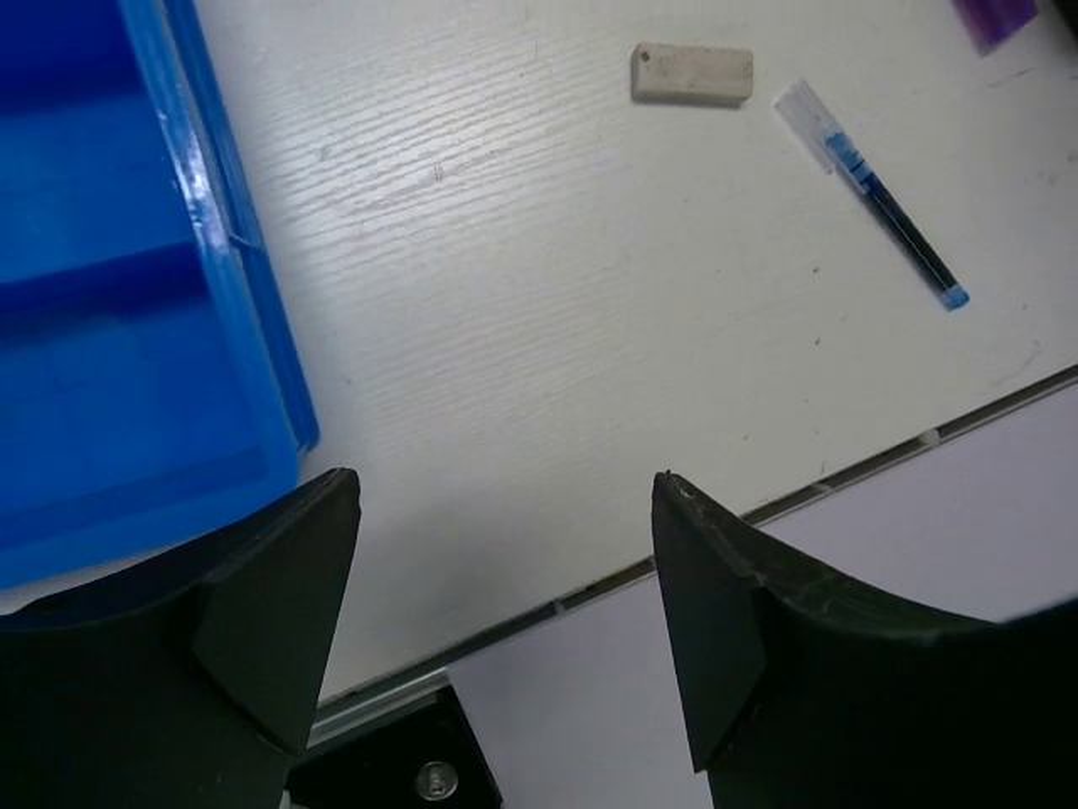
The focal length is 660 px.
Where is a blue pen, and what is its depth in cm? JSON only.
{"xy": [799, 105], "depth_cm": 31.2}
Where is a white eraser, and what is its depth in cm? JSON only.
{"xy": [676, 75], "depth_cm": 29.0}
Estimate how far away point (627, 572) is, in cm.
32.5
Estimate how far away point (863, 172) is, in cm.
31.6
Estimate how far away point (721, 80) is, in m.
0.294
